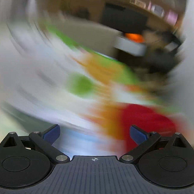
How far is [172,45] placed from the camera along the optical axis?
0.785 m

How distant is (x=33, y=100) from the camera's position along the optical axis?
0.320 metres

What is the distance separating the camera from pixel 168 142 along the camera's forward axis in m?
0.070

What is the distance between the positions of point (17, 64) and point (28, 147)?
12.66 inches

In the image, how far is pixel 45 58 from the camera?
38.7cm

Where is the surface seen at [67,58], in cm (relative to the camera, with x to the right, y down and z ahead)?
(-14.1, -18.7, 51.0)

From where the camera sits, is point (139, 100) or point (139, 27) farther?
point (139, 27)

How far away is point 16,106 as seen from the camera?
0.263m

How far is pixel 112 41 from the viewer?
1.201 metres

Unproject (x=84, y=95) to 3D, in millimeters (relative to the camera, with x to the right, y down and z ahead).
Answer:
(-52, -8, 459)

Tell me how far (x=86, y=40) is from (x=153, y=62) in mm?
799

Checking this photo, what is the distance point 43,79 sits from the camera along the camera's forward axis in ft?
1.208

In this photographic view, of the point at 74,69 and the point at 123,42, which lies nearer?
the point at 74,69

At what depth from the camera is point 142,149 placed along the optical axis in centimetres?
6.8

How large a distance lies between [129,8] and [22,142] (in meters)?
1.907

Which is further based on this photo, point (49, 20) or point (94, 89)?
point (49, 20)

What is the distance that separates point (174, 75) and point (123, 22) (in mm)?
1057
